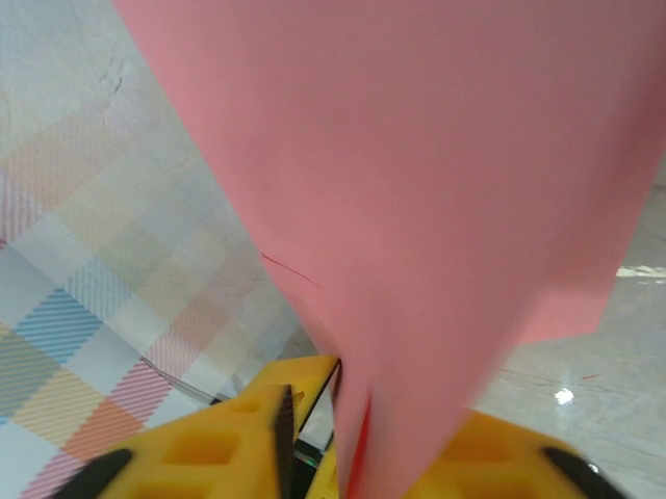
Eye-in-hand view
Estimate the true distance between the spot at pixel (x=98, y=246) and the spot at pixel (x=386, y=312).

Roughly 22.3 cm

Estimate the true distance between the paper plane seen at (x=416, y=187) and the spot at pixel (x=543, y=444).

Roughly 5.1 cm

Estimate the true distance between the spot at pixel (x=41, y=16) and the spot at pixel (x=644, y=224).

Roughly 15.0 cm

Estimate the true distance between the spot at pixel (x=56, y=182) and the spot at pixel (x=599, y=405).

Roughly 25.5 cm

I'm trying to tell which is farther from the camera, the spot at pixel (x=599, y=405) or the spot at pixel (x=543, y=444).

The spot at pixel (x=599, y=405)

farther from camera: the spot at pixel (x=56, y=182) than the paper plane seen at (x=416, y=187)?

Yep

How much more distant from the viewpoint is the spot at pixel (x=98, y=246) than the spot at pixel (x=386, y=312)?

Roughly 14.1 cm

